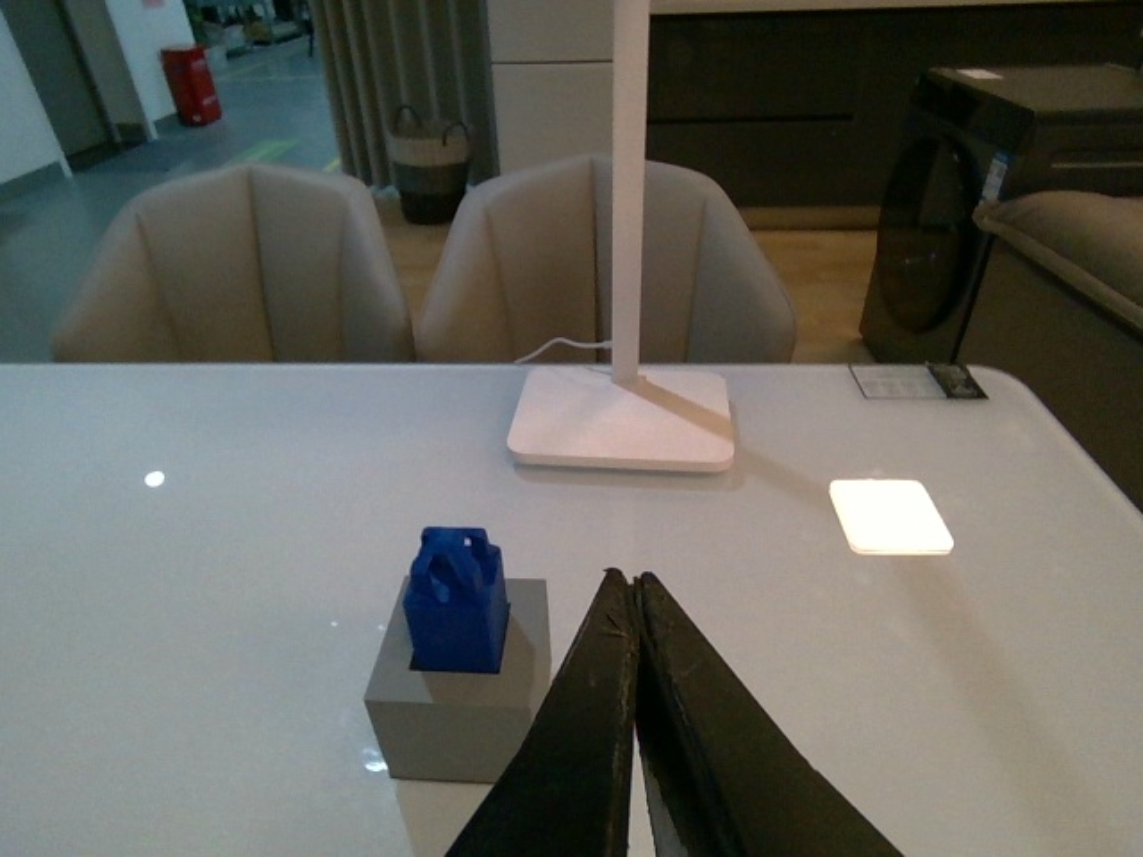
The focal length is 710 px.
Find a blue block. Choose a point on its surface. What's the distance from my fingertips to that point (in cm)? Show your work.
Where the fingertips would meet: at (627, 596), depth ≈ 10.0 cm
Blue block: at (454, 602), depth ≈ 35.2 cm
Ahead = object depth - fingertip depth = 35.2 - 10.0 = 25.2 cm
Right of the fingertips ≈ -6.6 cm
Down from the fingertips ≈ 6.0 cm
Total distance = √(ahead² + right² + down²) = √(25.2² + (-6.6)² + 6.0²) = 26.7 cm
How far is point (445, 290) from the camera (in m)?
0.89
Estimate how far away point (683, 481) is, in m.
0.66
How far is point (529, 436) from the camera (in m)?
0.67
